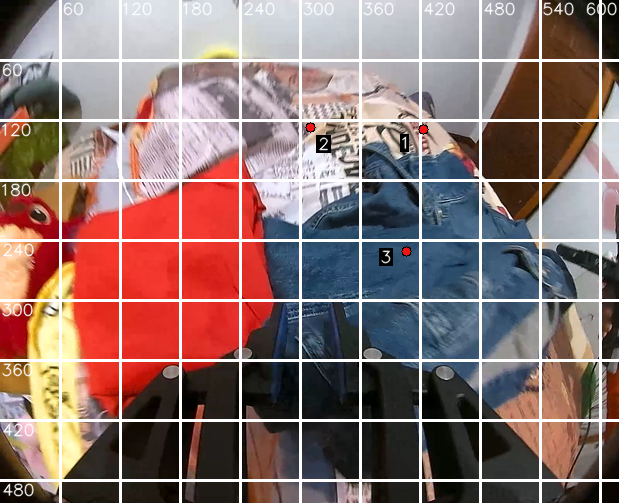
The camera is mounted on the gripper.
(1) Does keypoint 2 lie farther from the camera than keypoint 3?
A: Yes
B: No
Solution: A
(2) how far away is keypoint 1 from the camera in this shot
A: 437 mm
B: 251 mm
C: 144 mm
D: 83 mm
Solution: A
